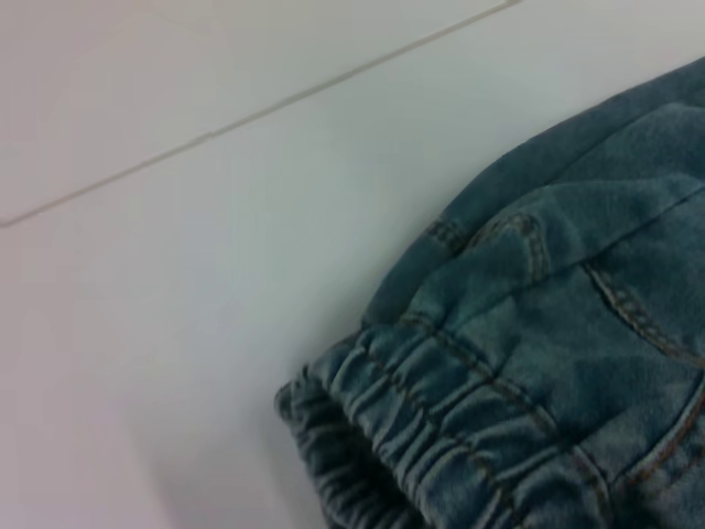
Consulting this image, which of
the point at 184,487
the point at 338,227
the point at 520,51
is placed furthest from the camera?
the point at 520,51

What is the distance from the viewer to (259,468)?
22.5 cm

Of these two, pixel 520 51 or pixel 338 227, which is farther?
pixel 520 51

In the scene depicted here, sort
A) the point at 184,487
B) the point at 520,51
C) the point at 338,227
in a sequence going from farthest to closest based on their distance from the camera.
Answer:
the point at 520,51 > the point at 338,227 > the point at 184,487

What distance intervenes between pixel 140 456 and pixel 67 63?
0.692 ft

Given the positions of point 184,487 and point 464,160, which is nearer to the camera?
point 184,487

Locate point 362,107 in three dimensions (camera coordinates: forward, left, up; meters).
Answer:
(0.316, -0.009, 0.076)

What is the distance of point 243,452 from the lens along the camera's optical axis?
228 millimetres

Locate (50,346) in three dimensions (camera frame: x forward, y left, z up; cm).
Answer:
(25.3, 11.0, -2.9)

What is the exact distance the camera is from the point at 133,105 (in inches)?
12.64

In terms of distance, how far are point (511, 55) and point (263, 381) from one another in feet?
0.669

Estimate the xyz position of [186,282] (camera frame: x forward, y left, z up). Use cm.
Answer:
(26.6, 6.2, -0.6)

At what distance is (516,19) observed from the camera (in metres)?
0.346

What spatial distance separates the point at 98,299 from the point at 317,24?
18.2 cm

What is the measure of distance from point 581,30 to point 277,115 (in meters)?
0.160

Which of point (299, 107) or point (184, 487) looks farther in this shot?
point (299, 107)

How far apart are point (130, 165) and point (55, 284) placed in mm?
65

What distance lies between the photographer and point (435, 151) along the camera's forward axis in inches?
11.78

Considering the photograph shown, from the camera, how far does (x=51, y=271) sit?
27.1 cm

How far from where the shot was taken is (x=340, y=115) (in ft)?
1.028

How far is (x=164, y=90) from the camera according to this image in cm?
32.6

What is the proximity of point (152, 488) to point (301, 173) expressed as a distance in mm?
142

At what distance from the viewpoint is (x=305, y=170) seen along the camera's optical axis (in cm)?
29.6
